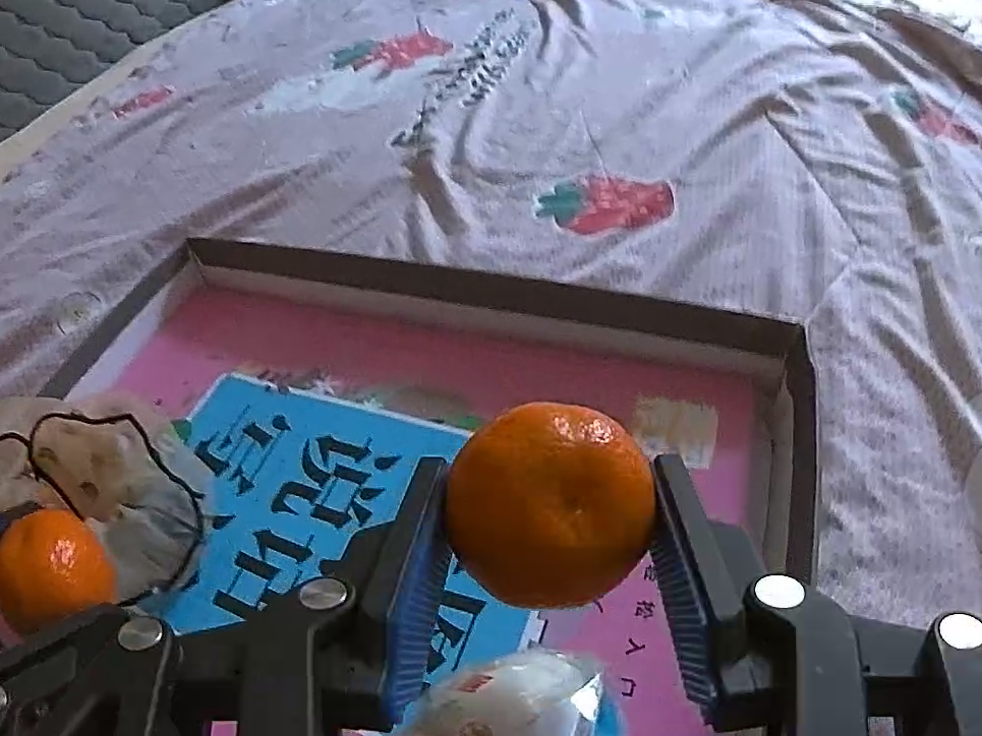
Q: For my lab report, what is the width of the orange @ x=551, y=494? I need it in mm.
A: 37 mm.
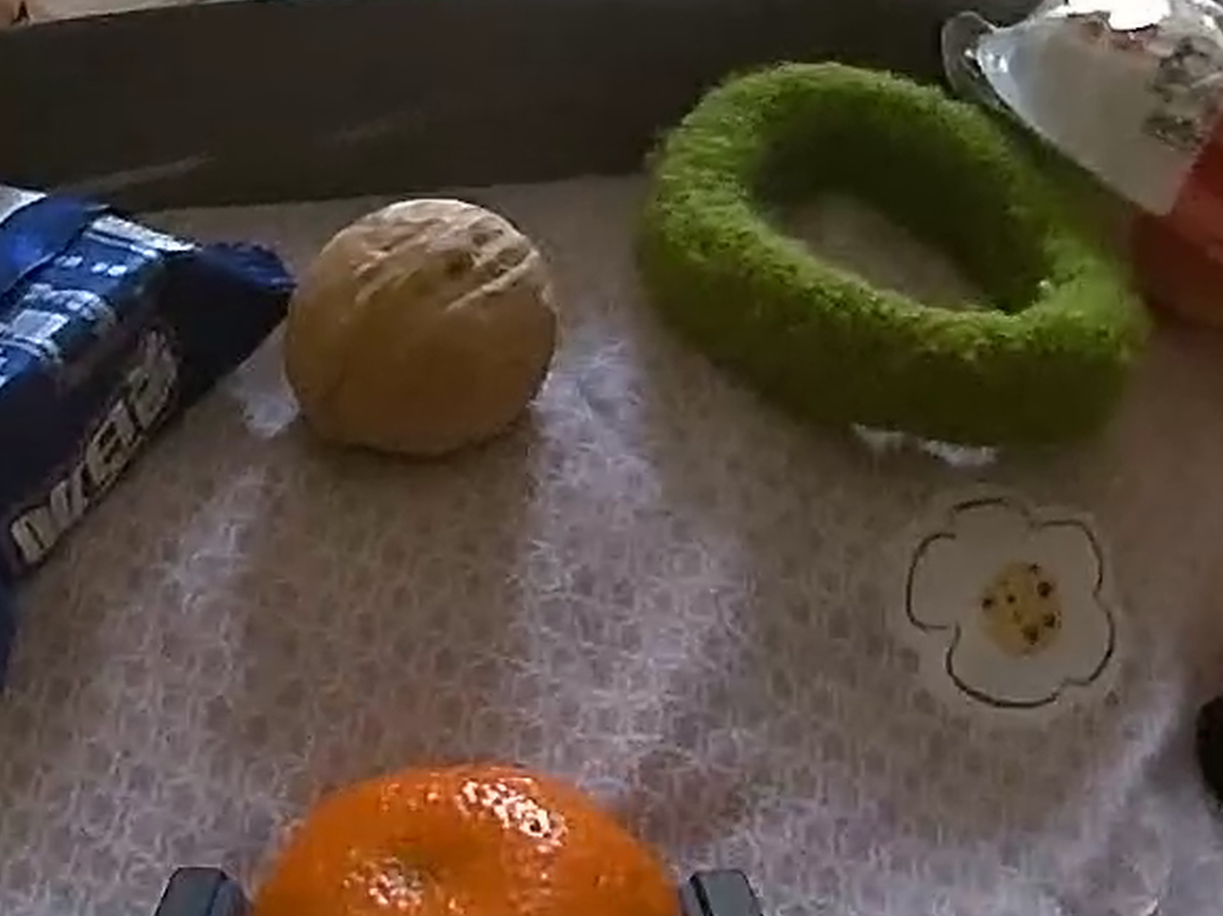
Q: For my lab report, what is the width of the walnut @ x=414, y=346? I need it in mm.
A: 32 mm.
